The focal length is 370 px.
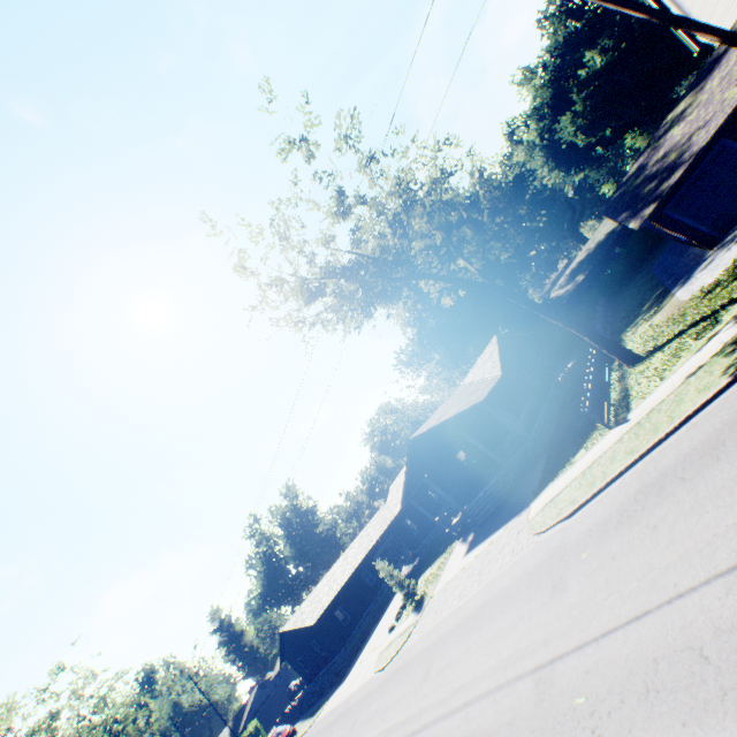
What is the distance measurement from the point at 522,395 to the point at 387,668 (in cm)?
1825

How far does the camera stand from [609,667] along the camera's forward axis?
261 inches

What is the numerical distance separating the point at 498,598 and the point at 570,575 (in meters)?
4.23

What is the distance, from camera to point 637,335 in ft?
66.5

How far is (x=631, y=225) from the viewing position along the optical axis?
1938cm

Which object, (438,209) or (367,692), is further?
(367,692)

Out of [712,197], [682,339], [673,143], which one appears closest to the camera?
[682,339]

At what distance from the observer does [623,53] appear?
41375 millimetres

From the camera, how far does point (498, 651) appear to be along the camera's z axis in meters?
10.6

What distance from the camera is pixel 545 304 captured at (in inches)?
1810

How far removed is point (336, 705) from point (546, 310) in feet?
95.6

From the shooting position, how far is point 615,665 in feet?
21.5

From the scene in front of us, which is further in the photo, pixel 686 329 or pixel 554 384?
pixel 554 384

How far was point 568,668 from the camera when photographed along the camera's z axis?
24.8ft

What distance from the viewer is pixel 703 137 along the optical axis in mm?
16891

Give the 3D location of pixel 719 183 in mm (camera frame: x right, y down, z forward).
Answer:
(16771, -8840, 17625)

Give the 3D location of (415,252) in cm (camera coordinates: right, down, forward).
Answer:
(312, -774, 2466)

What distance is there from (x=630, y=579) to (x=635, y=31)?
5931 centimetres

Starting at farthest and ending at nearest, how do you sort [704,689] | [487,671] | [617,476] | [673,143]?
[673,143] → [617,476] → [487,671] → [704,689]

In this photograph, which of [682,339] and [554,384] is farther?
[554,384]

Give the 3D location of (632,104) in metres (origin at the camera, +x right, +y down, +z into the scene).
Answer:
(29.94, -29.94, 41.75)

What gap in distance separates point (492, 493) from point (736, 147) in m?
21.3

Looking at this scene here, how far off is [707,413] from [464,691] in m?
10.2
